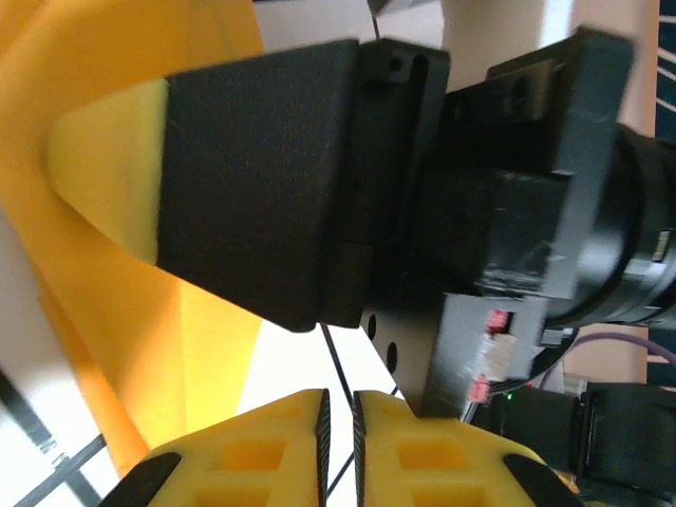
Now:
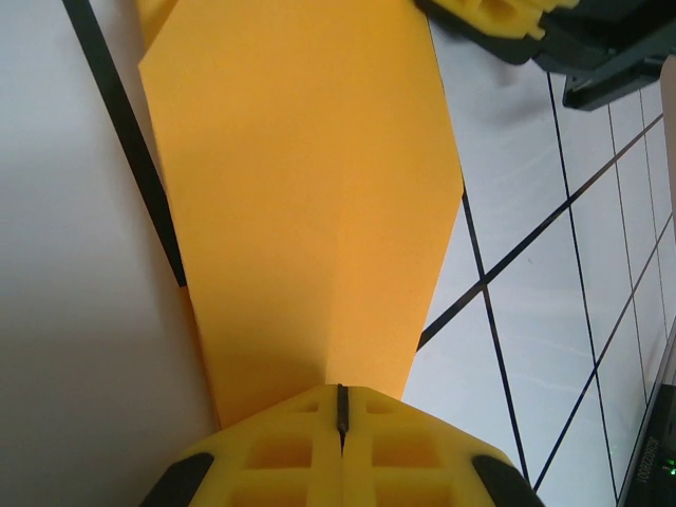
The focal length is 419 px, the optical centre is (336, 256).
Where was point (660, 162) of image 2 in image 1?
hidden
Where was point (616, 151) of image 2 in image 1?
hidden
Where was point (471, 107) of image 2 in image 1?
hidden
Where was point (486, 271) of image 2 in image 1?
hidden
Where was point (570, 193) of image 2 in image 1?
hidden
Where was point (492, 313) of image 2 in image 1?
hidden
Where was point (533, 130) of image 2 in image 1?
hidden
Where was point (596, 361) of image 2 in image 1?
hidden
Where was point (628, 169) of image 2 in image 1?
hidden
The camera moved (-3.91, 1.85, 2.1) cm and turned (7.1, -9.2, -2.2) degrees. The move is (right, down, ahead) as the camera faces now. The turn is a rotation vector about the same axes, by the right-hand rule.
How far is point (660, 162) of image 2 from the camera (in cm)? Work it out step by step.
In image 1: hidden, so can't triangulate
Estimated depth: about 38.3 cm
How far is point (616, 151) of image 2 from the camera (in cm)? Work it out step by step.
In image 1: hidden, so can't triangulate
Estimated depth: about 28.1 cm
